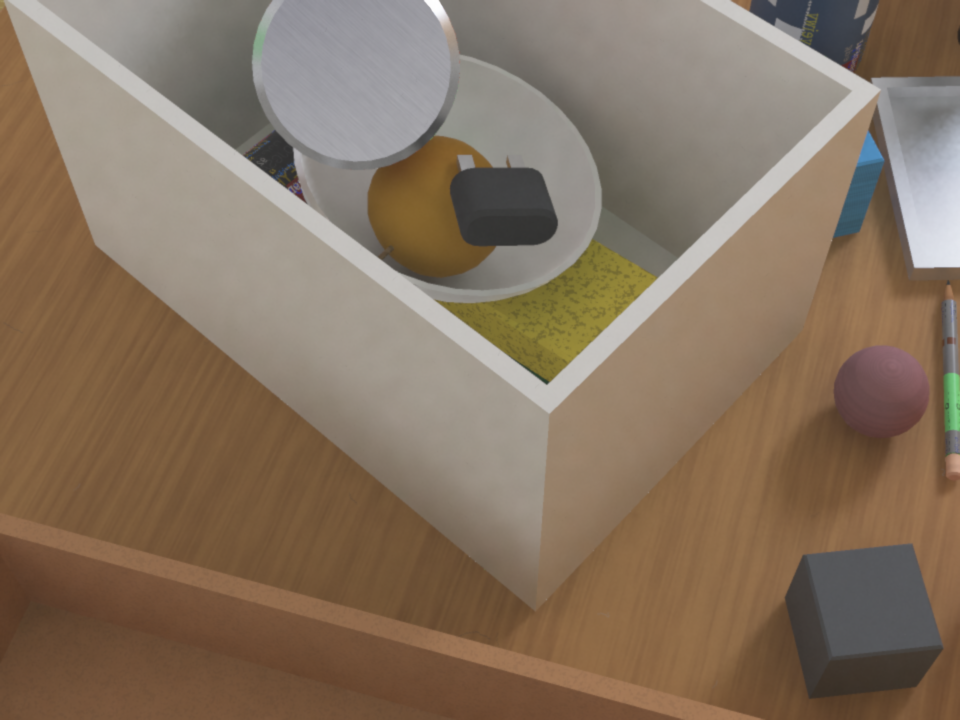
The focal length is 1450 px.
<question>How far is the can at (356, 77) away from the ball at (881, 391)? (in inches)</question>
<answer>10.6 inches</answer>
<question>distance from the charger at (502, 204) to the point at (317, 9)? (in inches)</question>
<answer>4.3 inches</answer>
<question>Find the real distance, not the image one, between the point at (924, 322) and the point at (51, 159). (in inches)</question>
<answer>18.2 inches</answer>
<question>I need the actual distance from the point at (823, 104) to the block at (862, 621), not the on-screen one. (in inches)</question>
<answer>8.2 inches</answer>
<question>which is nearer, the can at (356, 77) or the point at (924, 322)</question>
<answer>the can at (356, 77)</answer>
